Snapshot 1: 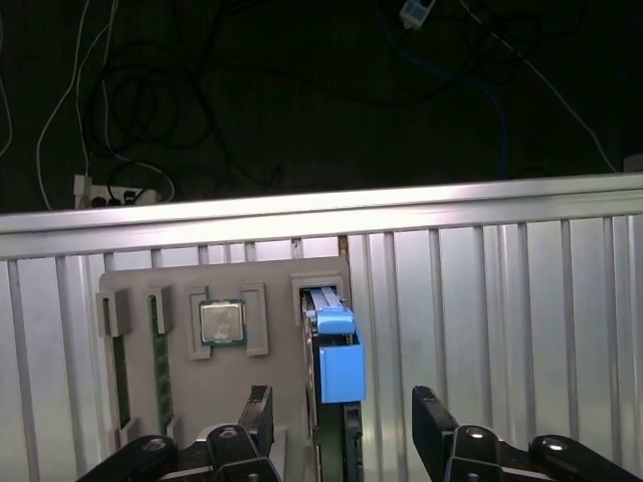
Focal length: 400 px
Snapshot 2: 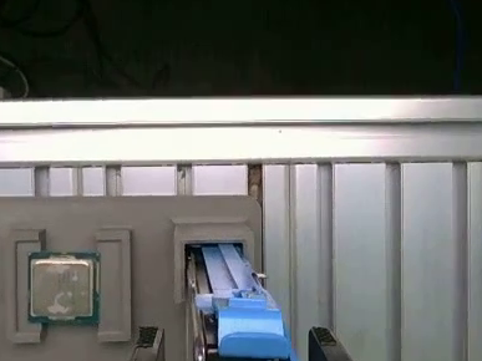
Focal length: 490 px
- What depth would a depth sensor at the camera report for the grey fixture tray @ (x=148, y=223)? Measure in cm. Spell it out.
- twenty-seven centimetres
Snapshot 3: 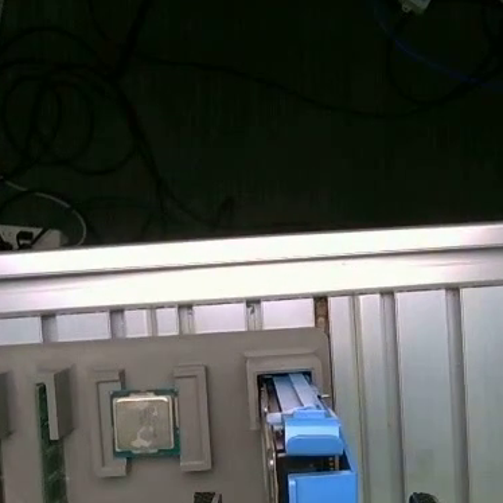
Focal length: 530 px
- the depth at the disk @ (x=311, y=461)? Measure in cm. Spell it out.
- sixteen centimetres
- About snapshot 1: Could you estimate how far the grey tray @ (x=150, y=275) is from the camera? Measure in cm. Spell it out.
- thirty-three centimetres
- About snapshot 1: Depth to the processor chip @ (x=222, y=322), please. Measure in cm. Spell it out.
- thirty-two centimetres
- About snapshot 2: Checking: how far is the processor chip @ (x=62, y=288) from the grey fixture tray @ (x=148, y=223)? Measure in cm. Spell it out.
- six centimetres
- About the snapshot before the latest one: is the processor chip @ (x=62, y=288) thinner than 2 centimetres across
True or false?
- false
